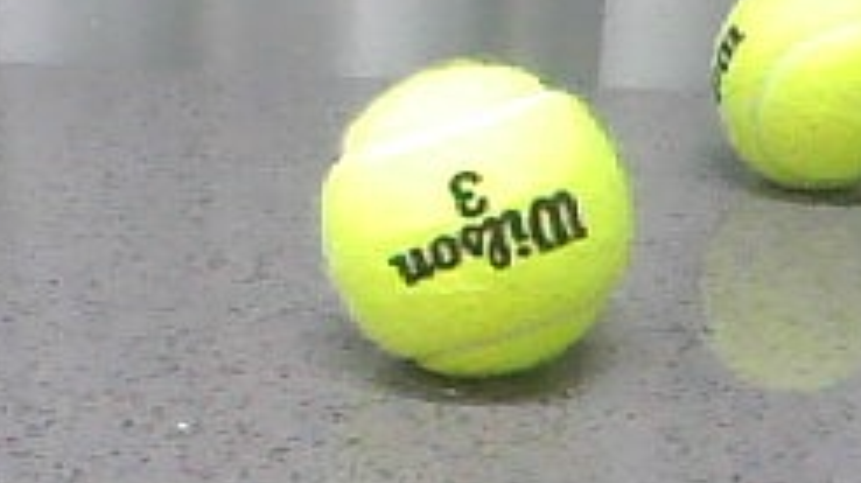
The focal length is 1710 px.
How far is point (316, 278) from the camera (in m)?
0.437
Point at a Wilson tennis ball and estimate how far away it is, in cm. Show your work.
Pixel: (481, 222)
Endpoints: (476, 64), (476, 376)
Apparent span = 376 − 64 = 312 px
True span ≈ 6.5 cm
Distance = focal length × true span / apparent span = 1710 × 6.5 / 312 = 35.6 cm
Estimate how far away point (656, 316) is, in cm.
42.0
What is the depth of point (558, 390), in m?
0.376
